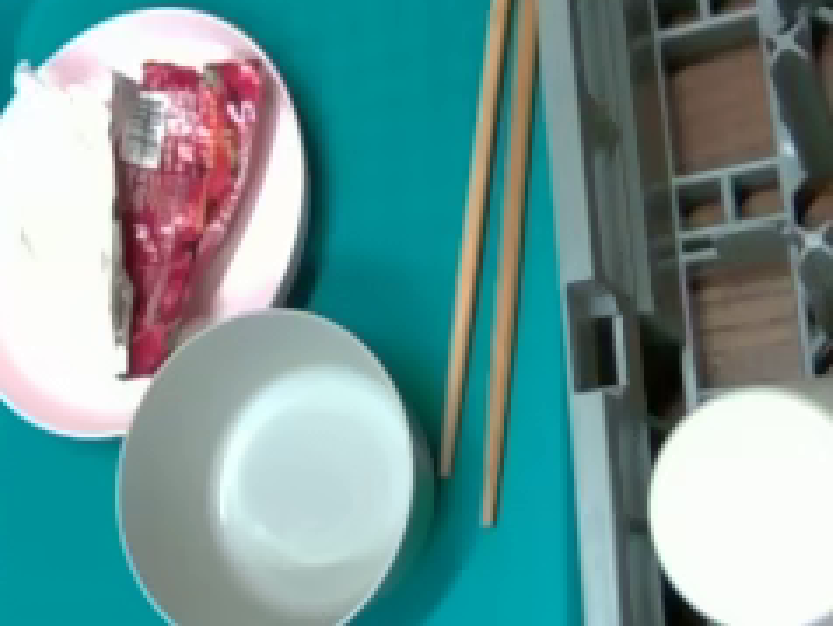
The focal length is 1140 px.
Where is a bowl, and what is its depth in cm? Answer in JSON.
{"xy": [274, 487], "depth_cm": 43.7}
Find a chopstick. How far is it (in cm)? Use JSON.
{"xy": [495, 50], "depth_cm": 41.9}
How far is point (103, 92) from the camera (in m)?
0.471
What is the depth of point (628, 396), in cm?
29.6
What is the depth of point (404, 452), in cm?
41.1
